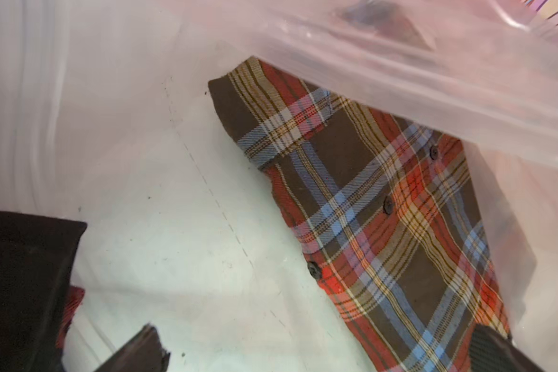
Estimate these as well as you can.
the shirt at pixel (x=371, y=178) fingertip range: 17.1 cm
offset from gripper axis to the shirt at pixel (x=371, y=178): 4.5 cm right, 3.6 cm down
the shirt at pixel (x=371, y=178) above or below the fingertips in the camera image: above
